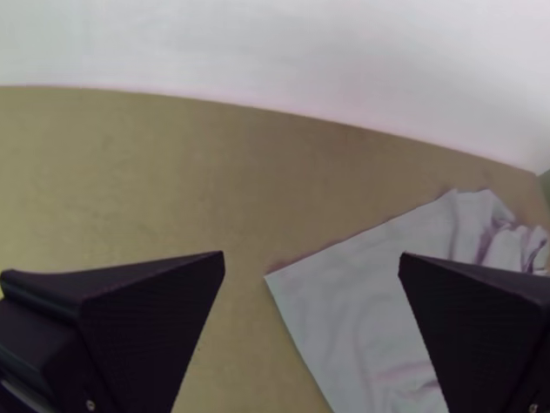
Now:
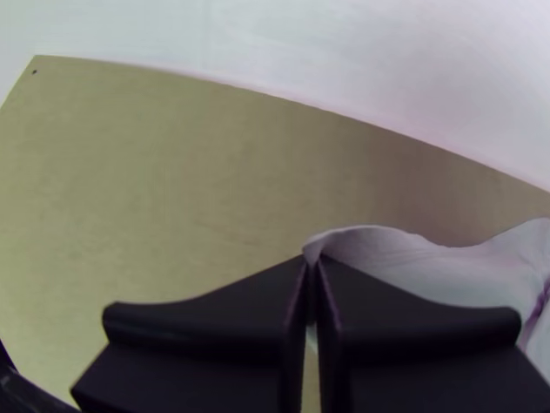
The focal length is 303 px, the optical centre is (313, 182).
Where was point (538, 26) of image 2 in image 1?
out of view
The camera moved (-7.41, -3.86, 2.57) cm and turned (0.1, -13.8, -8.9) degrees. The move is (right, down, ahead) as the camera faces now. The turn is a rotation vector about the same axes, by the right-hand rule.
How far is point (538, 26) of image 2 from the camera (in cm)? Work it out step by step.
Match in image 1: out of view, so can't triangulate
Estimated depth ≈ 18.3 cm
